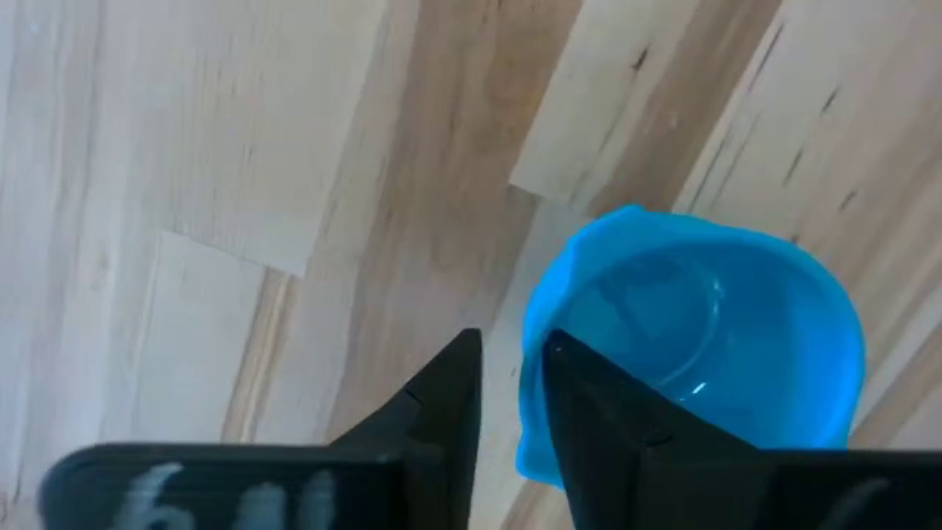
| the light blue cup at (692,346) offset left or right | 2in to the right |
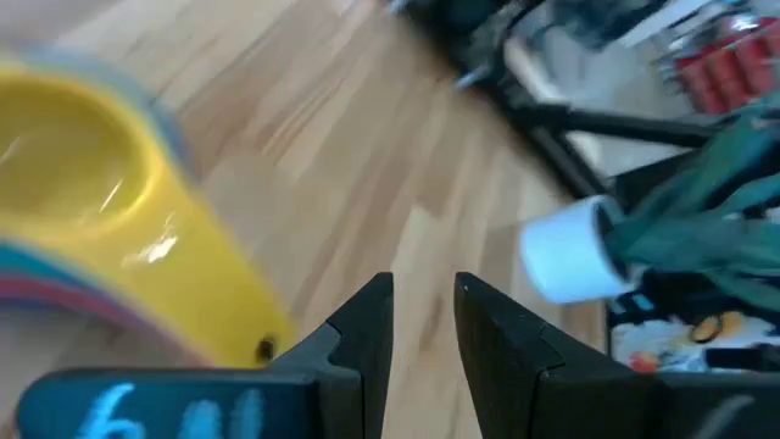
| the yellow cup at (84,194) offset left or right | 4in to the left |
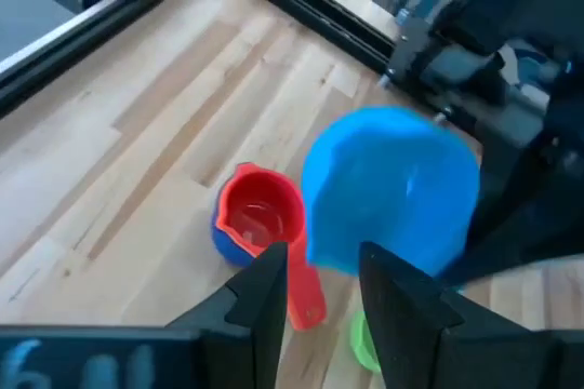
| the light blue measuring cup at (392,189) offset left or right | 1in to the right |
